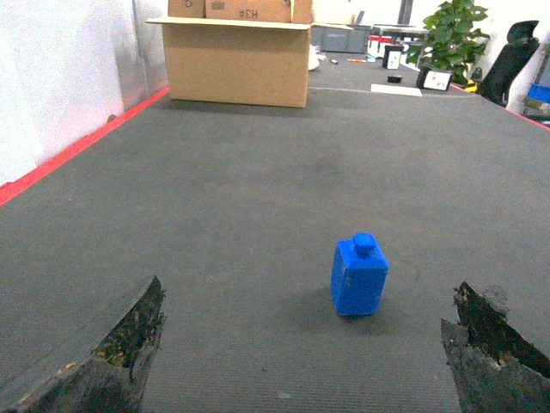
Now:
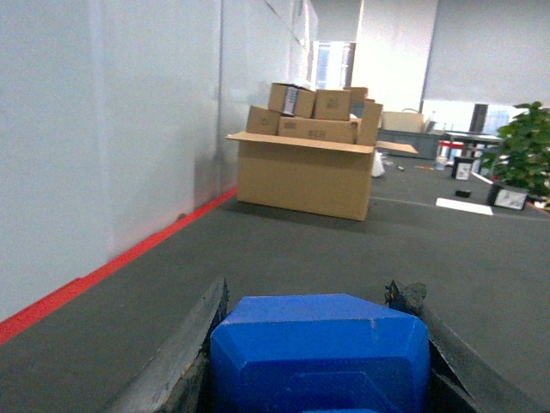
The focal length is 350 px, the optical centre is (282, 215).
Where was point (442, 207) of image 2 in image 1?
[376, 92]
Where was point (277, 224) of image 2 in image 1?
[217, 116]
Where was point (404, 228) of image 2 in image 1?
[343, 111]
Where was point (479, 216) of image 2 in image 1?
[411, 97]
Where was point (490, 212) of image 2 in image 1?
[419, 94]
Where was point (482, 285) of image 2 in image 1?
[417, 148]
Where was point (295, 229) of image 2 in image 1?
[237, 119]
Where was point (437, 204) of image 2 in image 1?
[372, 90]
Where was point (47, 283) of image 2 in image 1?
out of view
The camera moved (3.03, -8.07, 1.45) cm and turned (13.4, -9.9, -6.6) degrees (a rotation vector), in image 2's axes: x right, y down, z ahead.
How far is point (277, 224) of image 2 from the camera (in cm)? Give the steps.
In image 1: (217, 116)
Lens distortion: small
Corrected for the turn = (217, 116) rotated by (-13.4, 9.9, 6.6) degrees = (286, 198)
Parallax in y = 198 − 224 = -26 px
Pixels from centre = 198 − 215 = -17 px
Depth = (focal length × move down − pixels from centre × move ahead) ÷ parallax = (350 × (-8.07) − (-17) × 1.45) ÷ (-26) = (-2824.5 − (-24.65)) ÷ (-26) = -2799.85 ÷ (-26) = 107.7 cm
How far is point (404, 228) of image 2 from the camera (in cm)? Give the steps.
In image 1: (343, 111)
Lens distortion: small
Corrected for the turn = (343, 111) rotated by (-13.4, 9.9, 6.6) degrees = (411, 204)
Parallax in y = 204 − 228 = -24 px
Pixels from centre = 204 − 215 = -11 px
Depth = (focal length × move down − pixels from centre × move ahead) ÷ parallax = (350 × (-8.07) − (-11) × 1.45) ÷ (-24) = (-2824.5 − (-15.95)) ÷ (-24) = -2808.55 ÷ (-24) = 117.0 cm
